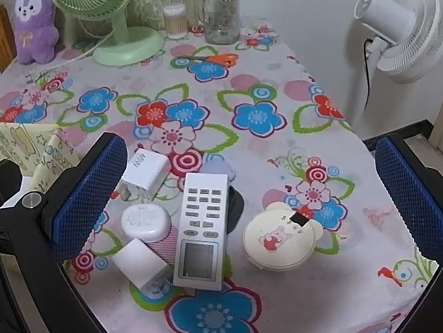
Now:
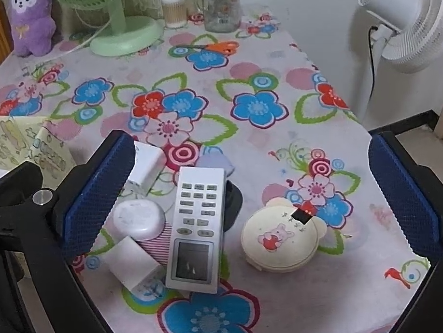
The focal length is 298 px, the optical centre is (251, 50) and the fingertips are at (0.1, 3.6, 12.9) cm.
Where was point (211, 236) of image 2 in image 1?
[216, 237]
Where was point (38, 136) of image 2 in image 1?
[50, 143]
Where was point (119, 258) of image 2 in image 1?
[128, 258]
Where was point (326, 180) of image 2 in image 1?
[322, 186]
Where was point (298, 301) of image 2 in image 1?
[297, 298]
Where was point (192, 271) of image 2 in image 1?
[198, 270]
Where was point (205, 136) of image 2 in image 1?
[207, 144]
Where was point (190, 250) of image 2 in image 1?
[196, 251]
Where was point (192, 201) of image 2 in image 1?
[198, 205]
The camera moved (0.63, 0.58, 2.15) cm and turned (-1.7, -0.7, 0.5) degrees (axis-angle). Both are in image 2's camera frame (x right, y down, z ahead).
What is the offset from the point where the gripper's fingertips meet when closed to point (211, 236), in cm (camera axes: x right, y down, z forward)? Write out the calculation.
Match in image 1: (216, 237)
Lens distortion: too large to triangulate
Depth by eye ~ 21.8 cm
Right of the camera ~ -3.4 cm
Down from the camera ~ 15.9 cm
Offset = (right, down, depth) - fingertips = (-3.4, 15.9, 21.8) - (0.1, 3.6, 12.9) = (-3.5, 12.3, 8.9) cm
Between the fingers? no
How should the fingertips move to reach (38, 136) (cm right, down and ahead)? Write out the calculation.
Match in image 1: (50, 143)
Lens distortion: too large to triangulate
Depth by eye ~ 23.1 cm
Right of the camera ~ -21.0 cm
Down from the camera ~ 8.5 cm
Offset = (right, down, depth) - fingertips = (-21.0, 8.5, 23.1) - (0.1, 3.6, 12.9) = (-21.1, 4.9, 10.2) cm
Between the fingers? no
